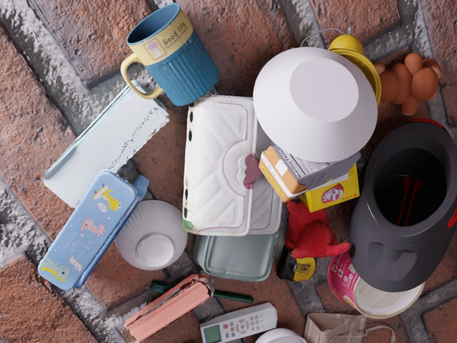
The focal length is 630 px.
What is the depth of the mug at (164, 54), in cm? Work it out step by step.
Opposite edges: (142, 20), (190, 104)
Real size across the line of sight ≈ 12.9 cm
Size in pixels = sqrt((190 - 142)^2 + (104 - 20)^2) = 97 px
Depth = focal length * real size / size in pixels = 630 * 12.9 / 97 = 83.8 cm
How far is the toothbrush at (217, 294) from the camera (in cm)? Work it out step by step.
Opposite edges: (150, 285), (253, 300)
Real size across the line of sight ≈ 18.2 cm
Size in pixels = sqrt((253 - 150)^2 + (300 - 285)^2) = 104 px
Depth = focal length * real size / size in pixels = 630 * 18.2 / 104 = 110.2 cm
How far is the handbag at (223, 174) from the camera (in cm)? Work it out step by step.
Opposite edges: (231, 96), (231, 236)
Real size across the line of sight ≈ 20.2 cm
Size in pixels = 236 - 96 = 140 px
Depth = focal length * real size / size in pixels = 630 * 20.2 / 140 = 90.9 cm
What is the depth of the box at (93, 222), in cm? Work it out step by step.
Opposite edges: (141, 176), (62, 290)
Real size across the line of sight ≈ 20.7 cm
Size in pixels = sqrt((141 - 62)^2 + (290 - 176)^2) = 139 px
Depth = focal length * real size / size in pixels = 630 * 20.7 / 139 = 93.8 cm
